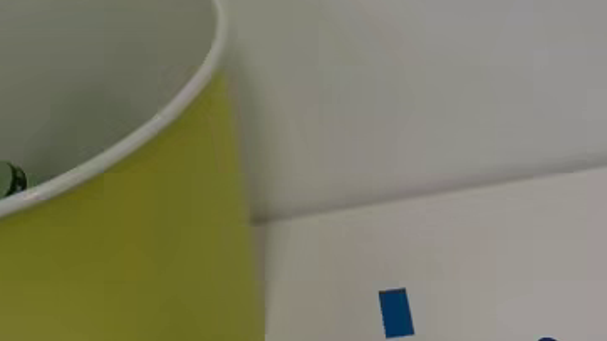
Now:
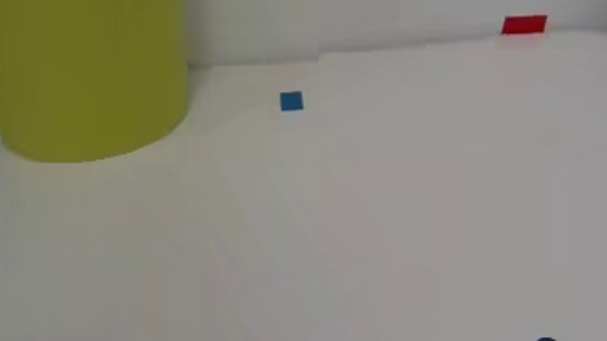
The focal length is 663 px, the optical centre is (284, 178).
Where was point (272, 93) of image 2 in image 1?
[369, 292]
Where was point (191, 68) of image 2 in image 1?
[256, 221]
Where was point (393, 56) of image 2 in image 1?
[514, 201]
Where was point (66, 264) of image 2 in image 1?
out of view
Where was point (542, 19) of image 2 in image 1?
out of view
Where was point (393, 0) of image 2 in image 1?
[515, 129]
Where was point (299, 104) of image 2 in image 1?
[406, 319]
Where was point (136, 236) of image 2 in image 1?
out of view
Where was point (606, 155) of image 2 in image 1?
out of view
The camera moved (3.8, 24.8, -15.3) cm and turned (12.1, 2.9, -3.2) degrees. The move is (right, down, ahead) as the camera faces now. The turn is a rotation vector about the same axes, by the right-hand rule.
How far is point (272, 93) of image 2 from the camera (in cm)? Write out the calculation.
Same point in image 1: (369, 292)
Lens distortion: small
With the camera's turn undone = (369, 292) rotated by (-12.1, -2.9, 3.2) degrees = (328, 447)
Disparity in y = 447 - 93 = 354 px
Pixels from centre = 447 - 178 = 269 px
Depth = (focal length * move down - pixels from centre * move ahead) / disparity = (663 * 24.8 - 269 * (-15.3)) / 354 = (16442.4 - (-4115.7)) / 354 = 20558.1 / 354 = 58.1 cm
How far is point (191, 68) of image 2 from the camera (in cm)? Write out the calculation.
Same point in image 1: (256, 221)
Lens distortion: small
With the camera's turn undone = (256, 221) rotated by (-12.1, -2.9, 3.2) degrees = (214, 363)
Disparity in y = 363 - 68 = 295 px
Pixels from centre = 363 - 178 = 185 px
Depth = (focal length * move down - pixels from centre * move ahead) / disparity = (663 * 24.8 - 185 * (-15.3)) / 295 = (16442.4 - (-2830.5)) / 295 = 19272.9 / 295 = 65.3 cm
